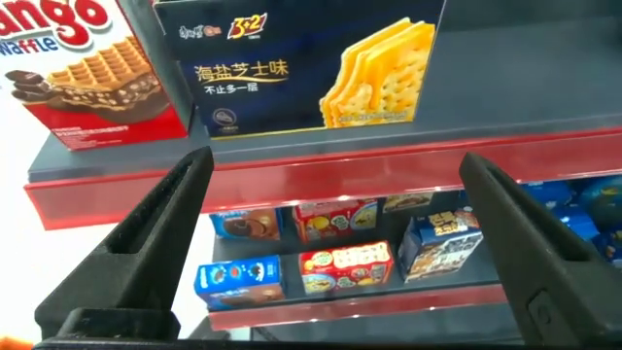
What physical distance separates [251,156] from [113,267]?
5.90 inches

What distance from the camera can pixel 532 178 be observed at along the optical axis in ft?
0.772

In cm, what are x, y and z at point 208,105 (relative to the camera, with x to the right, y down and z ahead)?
(-6.6, -4.5, 20.3)

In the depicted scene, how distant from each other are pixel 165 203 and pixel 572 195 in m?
0.642

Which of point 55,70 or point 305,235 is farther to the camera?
point 305,235

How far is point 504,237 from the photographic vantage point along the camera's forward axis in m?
0.098

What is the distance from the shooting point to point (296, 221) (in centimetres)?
52.9

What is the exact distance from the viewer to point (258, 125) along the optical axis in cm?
21.9

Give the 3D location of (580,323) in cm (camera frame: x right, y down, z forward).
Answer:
(5.8, 3.2, 6.9)

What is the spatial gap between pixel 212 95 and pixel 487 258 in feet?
1.708

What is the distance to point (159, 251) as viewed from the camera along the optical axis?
8.5 cm

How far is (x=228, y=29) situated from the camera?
0.545ft

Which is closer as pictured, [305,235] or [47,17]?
[47,17]

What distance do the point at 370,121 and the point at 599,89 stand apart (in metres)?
0.170

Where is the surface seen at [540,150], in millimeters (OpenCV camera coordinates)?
(159, -18, 222)

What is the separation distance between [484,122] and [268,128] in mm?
150

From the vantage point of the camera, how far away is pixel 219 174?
219 millimetres

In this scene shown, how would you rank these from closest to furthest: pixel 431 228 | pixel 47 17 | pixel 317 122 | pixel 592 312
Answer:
pixel 592 312
pixel 47 17
pixel 317 122
pixel 431 228

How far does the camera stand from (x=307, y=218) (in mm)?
523

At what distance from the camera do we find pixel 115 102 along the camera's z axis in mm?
199

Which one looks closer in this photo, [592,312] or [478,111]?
[592,312]

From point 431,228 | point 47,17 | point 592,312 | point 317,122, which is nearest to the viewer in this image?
point 592,312

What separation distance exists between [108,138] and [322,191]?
0.507 feet
